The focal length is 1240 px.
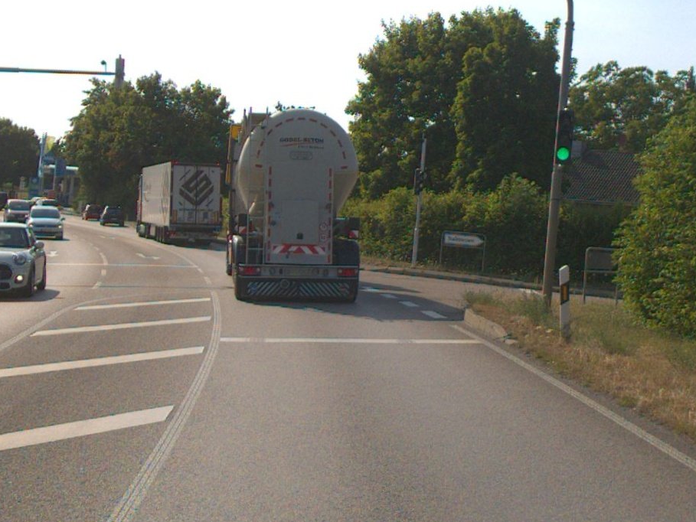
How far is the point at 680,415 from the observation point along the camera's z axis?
10.1m

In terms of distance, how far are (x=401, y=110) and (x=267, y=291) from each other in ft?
104

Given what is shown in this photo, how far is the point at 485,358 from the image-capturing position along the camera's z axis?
14732 mm

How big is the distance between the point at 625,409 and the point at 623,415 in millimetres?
536

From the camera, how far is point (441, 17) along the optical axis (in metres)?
55.0

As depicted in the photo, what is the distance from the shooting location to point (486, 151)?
5020 cm

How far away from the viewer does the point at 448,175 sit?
49.1 meters

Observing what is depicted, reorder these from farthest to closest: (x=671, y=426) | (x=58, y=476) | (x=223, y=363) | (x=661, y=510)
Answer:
(x=223, y=363) → (x=671, y=426) → (x=58, y=476) → (x=661, y=510)

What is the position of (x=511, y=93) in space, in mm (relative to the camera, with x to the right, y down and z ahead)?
(6371, -6219, 47925)

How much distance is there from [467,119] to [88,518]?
42.6 m

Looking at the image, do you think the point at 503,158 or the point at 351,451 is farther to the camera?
the point at 503,158

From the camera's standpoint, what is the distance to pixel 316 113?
25032 millimetres

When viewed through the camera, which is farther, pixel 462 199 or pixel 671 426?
pixel 462 199

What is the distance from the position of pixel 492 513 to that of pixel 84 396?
5.24 meters

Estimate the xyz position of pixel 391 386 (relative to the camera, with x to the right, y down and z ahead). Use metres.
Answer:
(0.43, 1.17, 12.11)

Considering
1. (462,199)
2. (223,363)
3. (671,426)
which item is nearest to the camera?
(671,426)

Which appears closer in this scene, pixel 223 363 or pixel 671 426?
pixel 671 426

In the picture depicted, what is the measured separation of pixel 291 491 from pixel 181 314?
45.5ft

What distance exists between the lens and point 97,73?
36.1 metres

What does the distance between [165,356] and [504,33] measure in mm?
36540

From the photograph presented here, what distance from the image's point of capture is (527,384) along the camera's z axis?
12367mm

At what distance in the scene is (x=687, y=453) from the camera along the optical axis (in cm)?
868

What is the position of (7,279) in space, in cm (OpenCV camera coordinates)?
(-687, 36, 2507)
